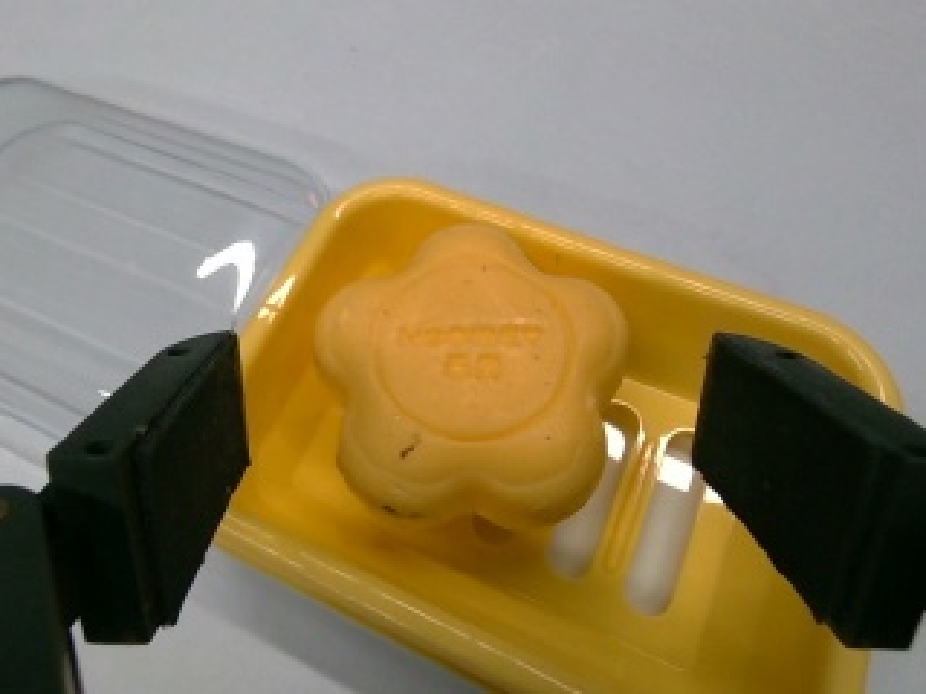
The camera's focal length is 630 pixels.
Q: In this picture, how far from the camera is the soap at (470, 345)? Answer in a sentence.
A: The soap at (470, 345) appears at a camera distance of 12.0 cm.
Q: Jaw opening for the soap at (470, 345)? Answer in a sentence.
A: A gripper closing on the soap at (470, 345) needs an opening of about 5.9 cm.
